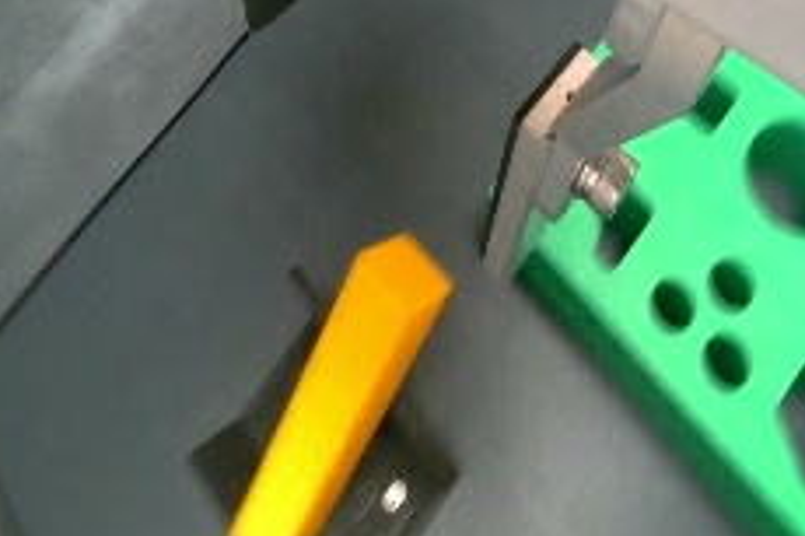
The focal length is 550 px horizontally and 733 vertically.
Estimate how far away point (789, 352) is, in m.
0.275
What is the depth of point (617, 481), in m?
0.315
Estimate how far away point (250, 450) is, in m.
0.343
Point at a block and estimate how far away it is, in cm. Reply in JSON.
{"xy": [393, 292], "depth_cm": 23.2}
